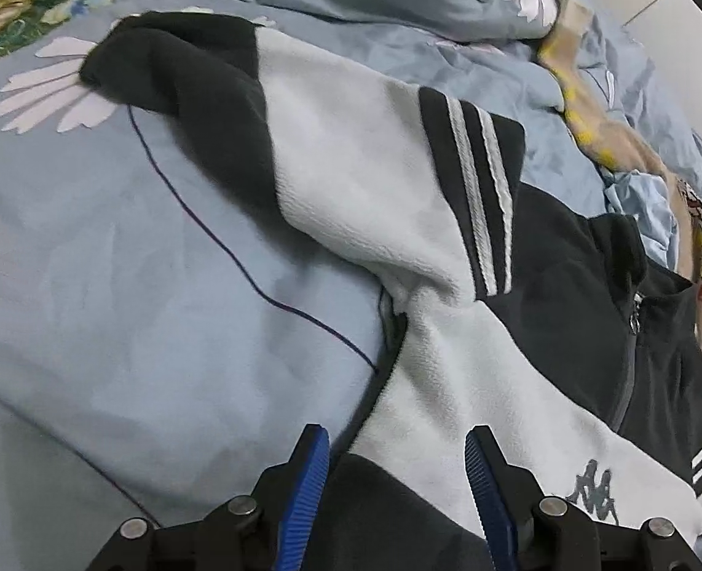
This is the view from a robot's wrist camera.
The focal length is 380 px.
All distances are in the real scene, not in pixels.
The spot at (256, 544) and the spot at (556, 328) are 25.2 cm apart.
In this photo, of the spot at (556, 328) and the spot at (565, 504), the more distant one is the spot at (556, 328).
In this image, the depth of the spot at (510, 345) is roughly 22.1 cm.
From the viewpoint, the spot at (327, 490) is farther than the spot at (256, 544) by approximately 9.0 cm.
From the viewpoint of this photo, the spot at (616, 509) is 20.3 cm away.
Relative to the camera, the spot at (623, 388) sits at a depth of 24.4 cm.
